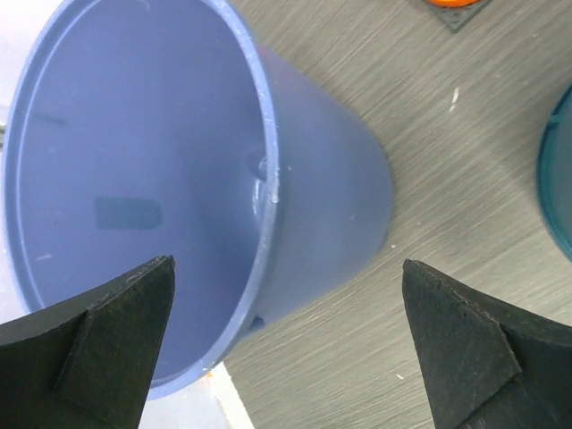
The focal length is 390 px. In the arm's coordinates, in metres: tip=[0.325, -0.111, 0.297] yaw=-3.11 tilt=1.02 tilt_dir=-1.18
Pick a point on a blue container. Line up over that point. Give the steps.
Blue container: pixel (184, 154)
Where the gripper would land: (429, 247)
Error right in the picture ≈ -0.220 m
Error up in the picture ≈ 0.098 m
Picture right, in the arm's axes = (cos(yaw), sin(yaw)) = (cos(-3.11), sin(-3.11)) = (-1.000, -0.032)
Picture up, in the arm's axes = (-sin(yaw), cos(yaw)) = (0.032, -1.000)
Move = error right × picture right + error up × picture up = -0.220 × (-1.000, -0.032) + 0.098 × (0.032, -1.000) = (0.223, -0.091) m
Target = tip + move = (0.325, -0.111) + (0.223, -0.091) = (0.548, -0.202) m
Length of the move = √(0.223² + (-0.091)²) = 0.241 m
Lined up already (within 0.02 m)? 0.241 ≥ 0.02, so no
